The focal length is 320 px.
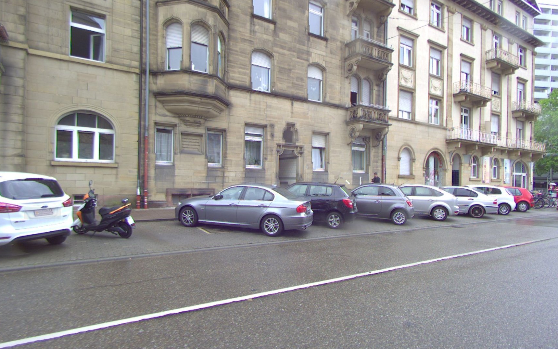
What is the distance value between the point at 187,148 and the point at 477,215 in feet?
46.3

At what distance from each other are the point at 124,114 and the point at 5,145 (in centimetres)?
392

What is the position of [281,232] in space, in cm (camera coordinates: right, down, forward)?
(6, 164, 942)

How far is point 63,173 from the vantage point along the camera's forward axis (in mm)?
11469

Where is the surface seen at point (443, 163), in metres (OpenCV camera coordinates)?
(12.72, -0.79, 25.25)

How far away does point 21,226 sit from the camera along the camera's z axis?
5.94 m

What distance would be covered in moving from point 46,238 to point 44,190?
0.99m

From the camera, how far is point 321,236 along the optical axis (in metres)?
9.20

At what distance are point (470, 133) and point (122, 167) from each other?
1069 inches

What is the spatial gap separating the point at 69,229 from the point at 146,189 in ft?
20.5

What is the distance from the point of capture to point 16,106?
1041 centimetres

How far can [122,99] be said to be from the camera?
1259cm

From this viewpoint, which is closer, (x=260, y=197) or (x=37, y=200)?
(x=37, y=200)

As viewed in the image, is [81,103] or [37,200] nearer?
[37,200]

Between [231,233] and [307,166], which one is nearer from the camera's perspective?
[231,233]

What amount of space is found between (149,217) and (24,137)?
17.1ft

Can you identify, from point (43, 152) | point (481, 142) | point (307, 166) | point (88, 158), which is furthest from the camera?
point (481, 142)

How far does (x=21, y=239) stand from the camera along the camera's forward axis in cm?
598

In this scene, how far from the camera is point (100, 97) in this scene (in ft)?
39.7

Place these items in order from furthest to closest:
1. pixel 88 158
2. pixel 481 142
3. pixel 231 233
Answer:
pixel 481 142 → pixel 88 158 → pixel 231 233

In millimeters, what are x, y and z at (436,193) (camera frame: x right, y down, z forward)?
(6909, 791, 14264)

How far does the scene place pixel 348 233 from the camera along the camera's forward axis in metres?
10.0

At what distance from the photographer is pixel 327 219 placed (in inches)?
434
